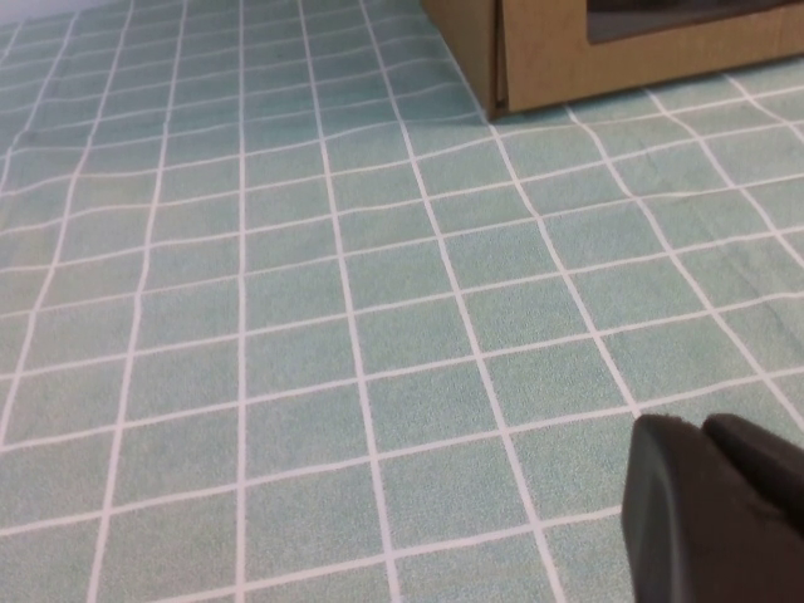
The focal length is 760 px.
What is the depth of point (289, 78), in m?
0.509
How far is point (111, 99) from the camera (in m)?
0.515
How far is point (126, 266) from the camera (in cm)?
37.3
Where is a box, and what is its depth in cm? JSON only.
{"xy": [525, 53], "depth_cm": 40.4}
